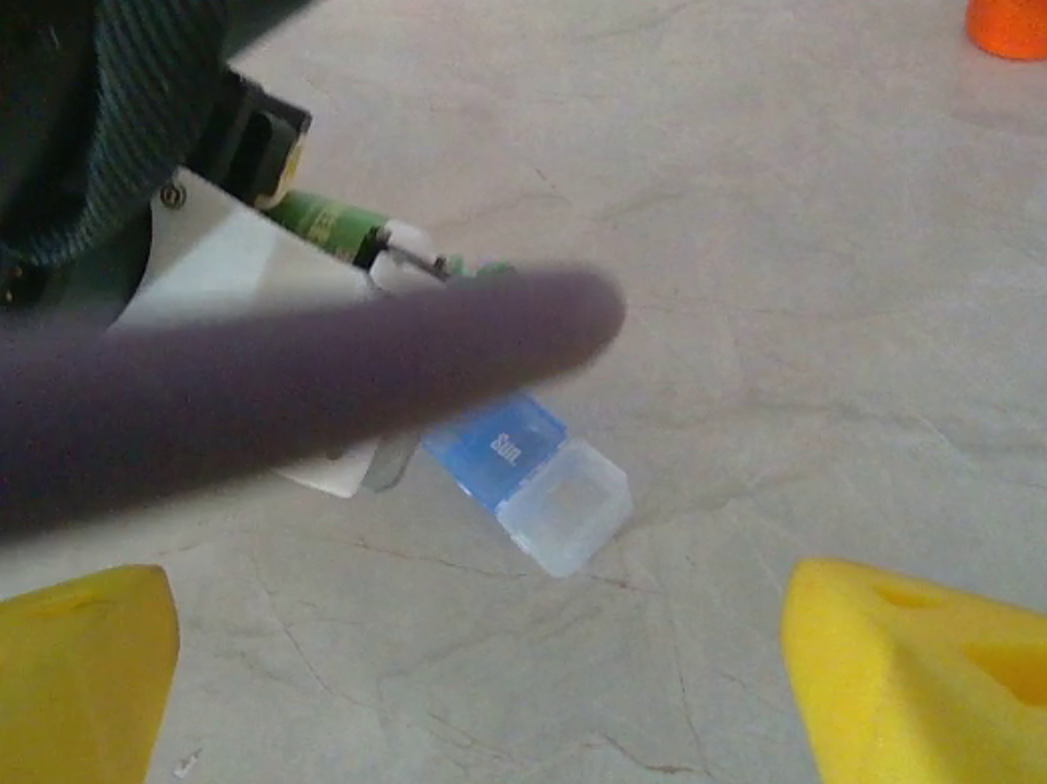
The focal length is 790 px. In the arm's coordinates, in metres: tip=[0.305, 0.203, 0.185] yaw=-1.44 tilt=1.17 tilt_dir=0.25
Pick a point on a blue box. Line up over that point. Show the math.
Blue box: pixel (521, 463)
Going straight down, the gripper lands: below the picture
Gap right in the picture ≈ -0.023 m
Gap up in the picture ≈ 0.100 m
Picture right, in the arm's axes = (cos(yaw), sin(yaw)) = (cos(-1.44), sin(-1.44)) = (0.130, -0.991)
Picture up, in the arm's axes = (-sin(yaw), cos(yaw)) = (0.991, 0.130)
Move = gap right × picture right + gap up × picture up = -0.023 × (0.130, -0.991) + 0.100 × (0.991, 0.130) = (0.096, 0.036) m
New position = tip + move = (0.305, 0.203) + (0.096, 0.036) = (0.401, 0.239) m
Length of the move = √(0.096² + 0.036²) = 0.103 m
Lined up to begin with (within 0.02 m)? 0.103 ≥ 0.02, so no
